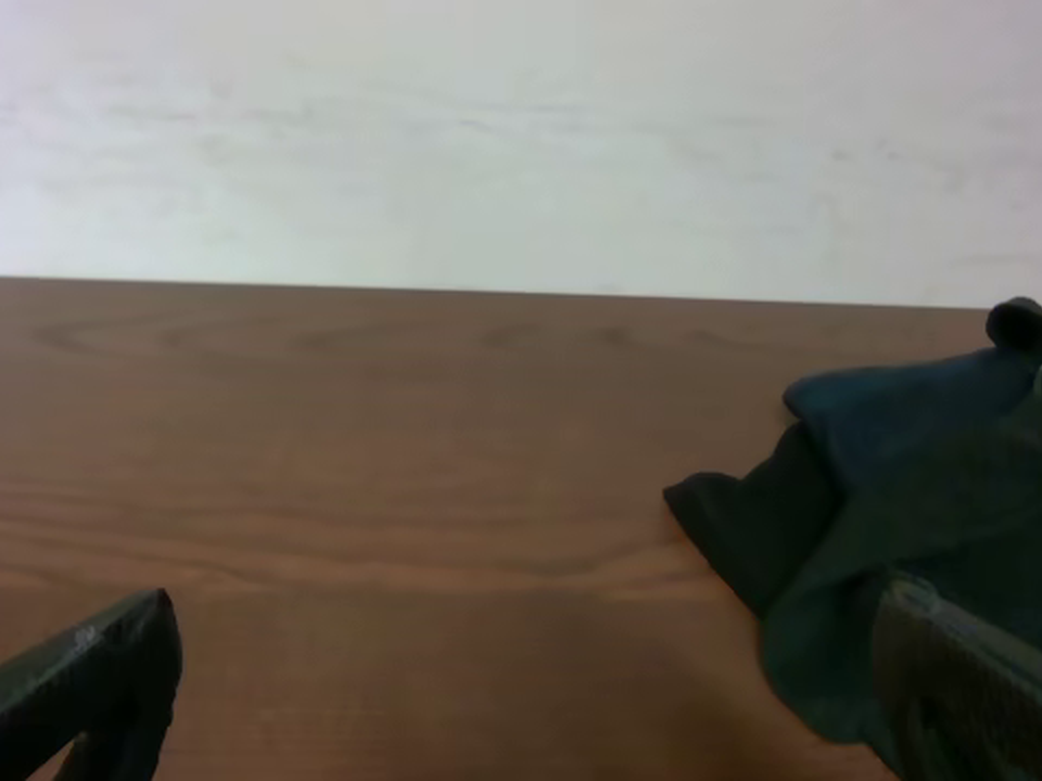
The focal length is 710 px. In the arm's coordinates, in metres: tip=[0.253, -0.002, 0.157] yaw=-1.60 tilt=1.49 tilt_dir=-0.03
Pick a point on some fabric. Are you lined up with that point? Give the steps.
Fabric: at (1006, 467)
Where the gripper would land if it went straight down: below the picture
Offset right in the picture ≈ 0.209 m
Offset up in the picture ≈ 0.181 m
Picture right, in the arm's axes = (cos(yaw), sin(yaw)) = (cos(-1.60), sin(-1.60)) = (-0.029, -1.000)
Picture up, in the arm's axes = (-sin(yaw), cos(yaw)) = (1.000, -0.029)
Move = offset right × picture right + offset up × picture up = 0.209 × (-0.029, -1.000) + 0.181 × (1.000, -0.029) = (0.175, -0.214) m
New position = tip + move = (0.253, -0.002) + (0.175, -0.214) = (0.428, -0.216) m
Length of the move = √(0.175² + (-0.214)²) = 0.276 m
Lined up (within 0.02 m)? 0.276 ≥ 0.02, so no
